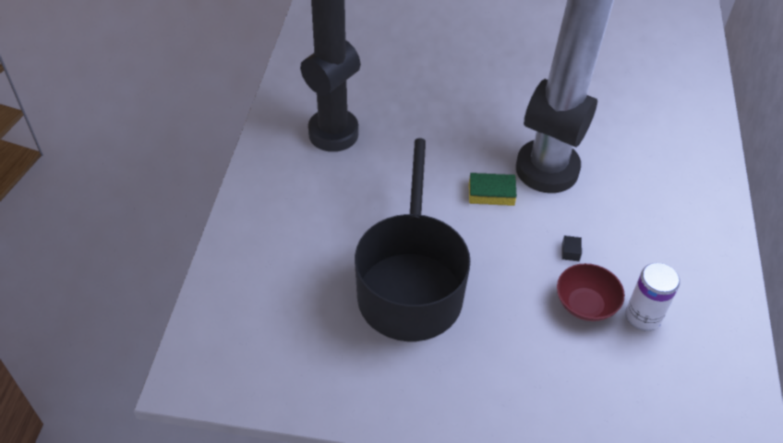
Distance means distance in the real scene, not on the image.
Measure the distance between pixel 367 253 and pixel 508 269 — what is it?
269mm

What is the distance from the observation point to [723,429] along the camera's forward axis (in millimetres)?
1381

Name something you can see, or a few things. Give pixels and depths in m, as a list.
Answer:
- bowl [590, 292]: 1.546 m
- pot [412, 269]: 1.571 m

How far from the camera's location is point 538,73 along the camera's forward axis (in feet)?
6.37

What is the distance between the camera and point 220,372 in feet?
4.69

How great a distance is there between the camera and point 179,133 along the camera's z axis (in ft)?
9.79

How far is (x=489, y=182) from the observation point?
1.68 metres

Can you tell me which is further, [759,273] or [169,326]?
[759,273]

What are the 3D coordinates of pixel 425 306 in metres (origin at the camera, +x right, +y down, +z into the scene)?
(0.056, 0.141, 1.390)

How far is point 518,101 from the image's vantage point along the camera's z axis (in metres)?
1.88

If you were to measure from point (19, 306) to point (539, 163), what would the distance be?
1.67 metres

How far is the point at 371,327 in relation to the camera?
149.4cm

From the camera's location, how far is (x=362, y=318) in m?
1.50

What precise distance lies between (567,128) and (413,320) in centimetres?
47.4

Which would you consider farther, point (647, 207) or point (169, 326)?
point (647, 207)

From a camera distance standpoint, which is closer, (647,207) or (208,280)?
(208,280)

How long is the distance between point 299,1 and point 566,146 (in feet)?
2.74

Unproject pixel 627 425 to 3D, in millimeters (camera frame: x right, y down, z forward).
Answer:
(388, 334, 1383)
